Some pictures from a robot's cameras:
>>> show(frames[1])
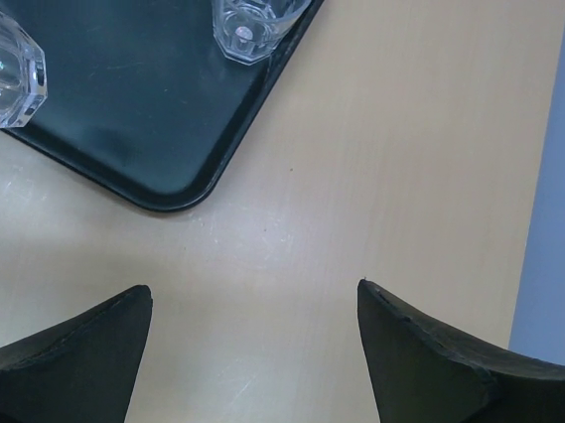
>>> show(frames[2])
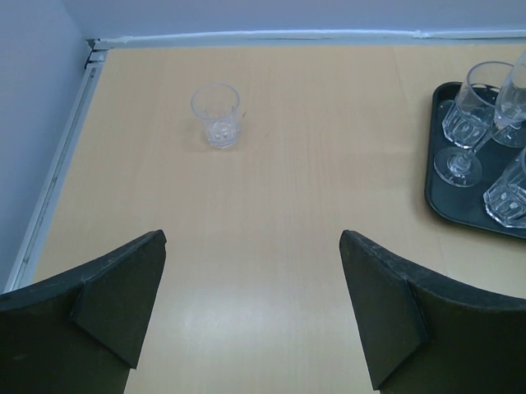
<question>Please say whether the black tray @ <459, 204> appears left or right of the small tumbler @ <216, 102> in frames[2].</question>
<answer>Right.</answer>
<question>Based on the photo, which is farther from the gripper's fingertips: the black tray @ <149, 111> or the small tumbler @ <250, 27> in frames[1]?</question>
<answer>The small tumbler.</answer>
